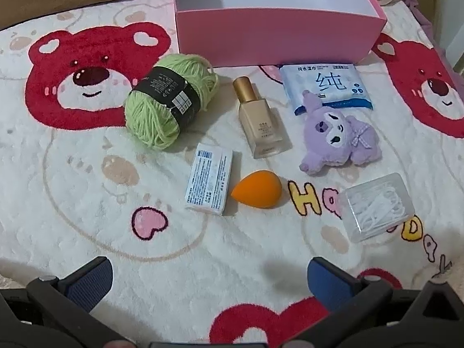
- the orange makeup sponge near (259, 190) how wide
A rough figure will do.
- About 2 in.
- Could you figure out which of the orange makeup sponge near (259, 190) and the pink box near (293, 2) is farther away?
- The pink box.
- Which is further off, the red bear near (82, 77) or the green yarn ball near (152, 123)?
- The red bear.
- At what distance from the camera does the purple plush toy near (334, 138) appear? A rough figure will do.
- About 13 in.
